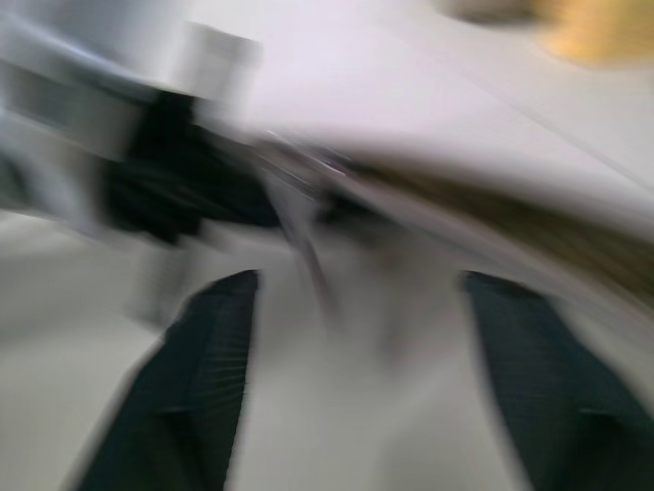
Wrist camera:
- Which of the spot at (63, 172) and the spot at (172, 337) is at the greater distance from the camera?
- the spot at (63, 172)
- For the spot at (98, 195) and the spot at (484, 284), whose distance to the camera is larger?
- the spot at (98, 195)
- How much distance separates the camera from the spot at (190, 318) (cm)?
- about 7.3 centimeters
